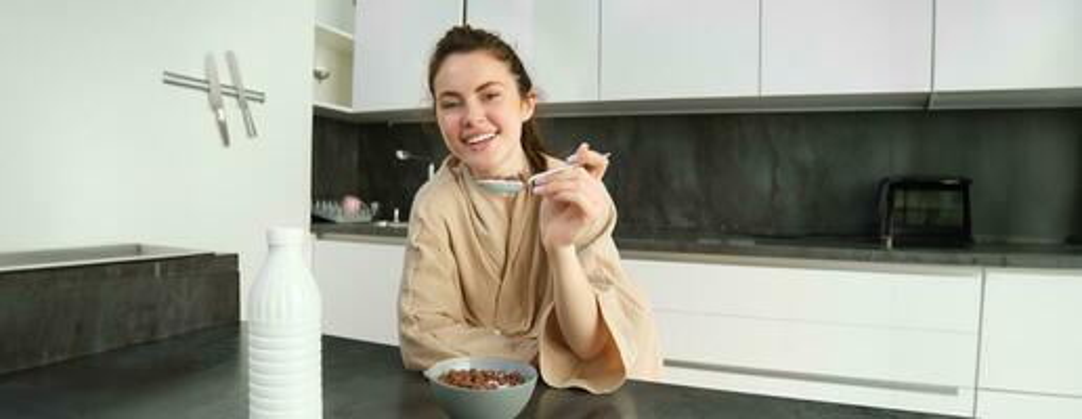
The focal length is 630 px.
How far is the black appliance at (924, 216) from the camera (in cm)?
198.2
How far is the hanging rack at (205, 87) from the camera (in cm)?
181.1
